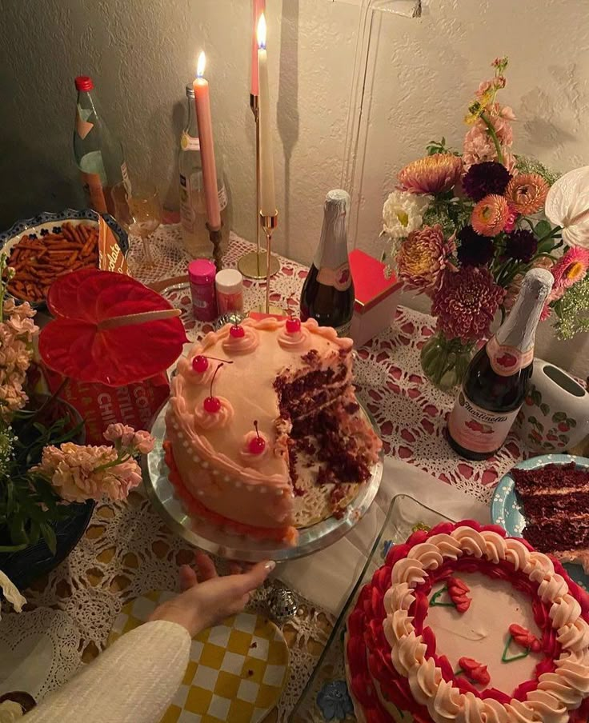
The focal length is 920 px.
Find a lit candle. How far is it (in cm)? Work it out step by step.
Location: (264, 126)
Opposite edges: (262, 13), (269, 214)
Size in the image = sqrt((269 - 262)**2 + (214 - 13)**2) = 201 px
Actual size ~ 24.3 cm
Distance from the camera = focal length * actual size / size in the image = 920 * 24.3 / 201 = 111.2 cm
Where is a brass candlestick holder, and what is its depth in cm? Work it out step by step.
Location: (256, 257)
Opposite edges: (256, 95), (258, 277)
Size in the image = sqrt((258 - 256)**2 + (277 - 95)**2) = 182 px
Actual size ~ 27.2 cm
Distance from the camera = focal length * actual size / size in the image = 920 * 27.2 / 182 = 137.5 cm
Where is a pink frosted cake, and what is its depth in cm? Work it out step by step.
Location: (267, 427)
Opposite edges: (262, 536), (274, 318)
Size in the image = sqrt((274 - 262)**2 + (536 - 318)**2) = 218 px
Actual size ~ 24.1 cm
Distance from the camera = focal length * actual size / size in the image = 920 * 24.1 / 218 = 101.7 cm
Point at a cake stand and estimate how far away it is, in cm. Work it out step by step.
Location: (242, 542)
Opposite edges: (149, 497), (350, 528)
Size in the image = sqrt((350 - 149)**2 + (528 - 497)**2) = 203 px
Actual size ~ 22.4 cm
Distance from the camera = focal length * actual size / size in the image = 920 * 22.4 / 203 = 101.5 cm
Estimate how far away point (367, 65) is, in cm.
113.7
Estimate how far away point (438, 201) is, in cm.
102.7
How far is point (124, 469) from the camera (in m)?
0.807
